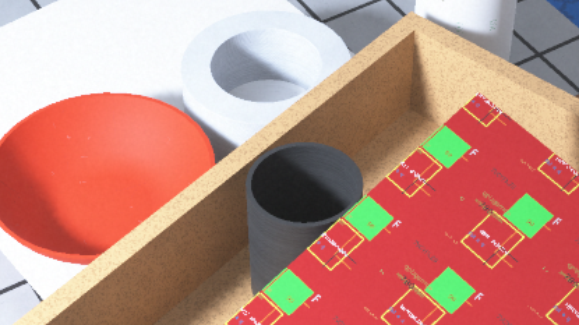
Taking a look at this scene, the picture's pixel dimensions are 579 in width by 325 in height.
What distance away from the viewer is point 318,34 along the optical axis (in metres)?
0.966

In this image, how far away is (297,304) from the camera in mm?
745

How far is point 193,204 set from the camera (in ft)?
2.684

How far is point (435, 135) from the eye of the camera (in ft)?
2.568

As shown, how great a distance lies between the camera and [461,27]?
94.1 cm

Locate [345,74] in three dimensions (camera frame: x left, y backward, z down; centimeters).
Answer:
(-3.6, -89.6, -5.7)

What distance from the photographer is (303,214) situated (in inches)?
34.18

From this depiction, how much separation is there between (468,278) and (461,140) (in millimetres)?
84

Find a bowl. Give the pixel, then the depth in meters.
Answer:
(91, 172), 0.936 meters

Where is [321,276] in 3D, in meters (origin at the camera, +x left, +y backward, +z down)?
(-0.017, -0.751, 0.062)

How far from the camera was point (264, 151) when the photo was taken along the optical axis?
85.0 cm

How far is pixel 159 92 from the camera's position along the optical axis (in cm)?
99.7
